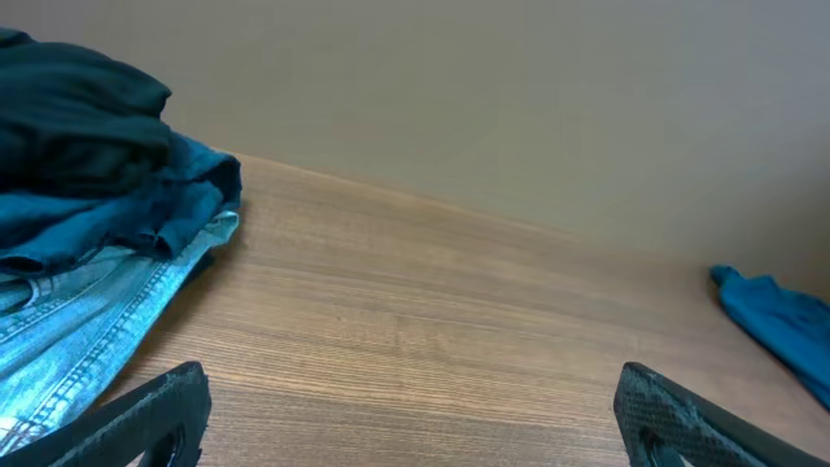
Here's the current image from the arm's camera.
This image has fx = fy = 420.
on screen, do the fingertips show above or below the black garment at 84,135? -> below
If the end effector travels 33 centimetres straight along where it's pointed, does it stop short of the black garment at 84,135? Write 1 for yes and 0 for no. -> 0
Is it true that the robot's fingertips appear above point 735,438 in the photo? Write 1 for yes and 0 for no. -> 1
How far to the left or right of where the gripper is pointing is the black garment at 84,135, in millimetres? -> 198 millimetres to the left
